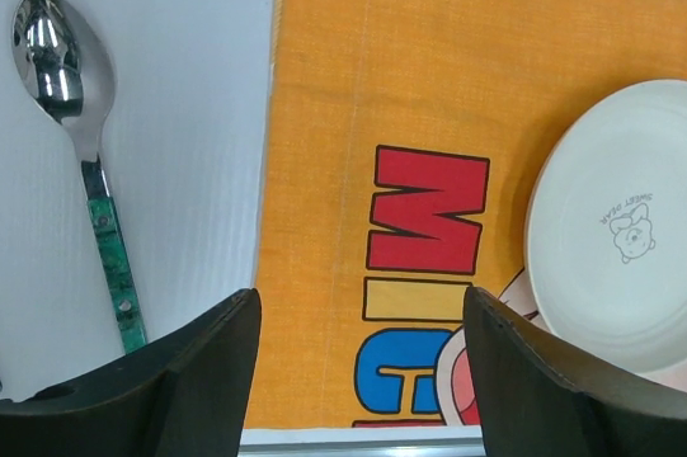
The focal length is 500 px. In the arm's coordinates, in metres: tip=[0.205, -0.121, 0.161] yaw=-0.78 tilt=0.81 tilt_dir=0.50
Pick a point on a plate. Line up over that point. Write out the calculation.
Plate: at (643, 222)
Spot straight below the gripper: (291, 246)
Gap right in the image ~ 0.248 m
Gap up in the image ~ 0.008 m
Image right, in the arm's axes = (cos(yaw), sin(yaw)) = (cos(-0.78), sin(-0.78)) = (0.711, -0.703)
Image up, in the arm's axes = (-sin(yaw), cos(yaw)) = (0.703, 0.711)
Move = gap right * image right + gap up * image up = 0.248 * (0.711, -0.703) + 0.008 * (0.703, 0.711) = (0.182, -0.169) m
Target = tip + move = (0.205, -0.121) + (0.182, -0.169) = (0.387, -0.290) m
Distance to move = sqrt(0.182**2 + (-0.169)**2) = 0.248 m
Already lined up (within 0.02 m)? 0.248 >= 0.02, so no
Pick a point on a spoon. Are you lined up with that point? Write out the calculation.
Spoon: at (61, 57)
Spot straight below the gripper: (291, 246)
Gap right in the image ~ -0.109 m
Gap up in the image ~ 0.096 m
Image right, in the arm's axes = (cos(yaw), sin(yaw)) = (cos(-0.78), sin(-0.78)) = (0.711, -0.703)
Image up, in the arm's axes = (-sin(yaw), cos(yaw)) = (0.703, 0.711)
Move = gap right * image right + gap up * image up = -0.109 * (0.711, -0.703) + 0.096 * (0.703, 0.711) = (-0.010, 0.145) m
Target = tip + move = (0.205, -0.121) + (-0.010, 0.145) = (0.195, 0.024) m
Distance to move = sqrt((-0.010)**2 + 0.145**2) = 0.145 m
Lined up (within 0.02 m)? 0.145 >= 0.02, so no
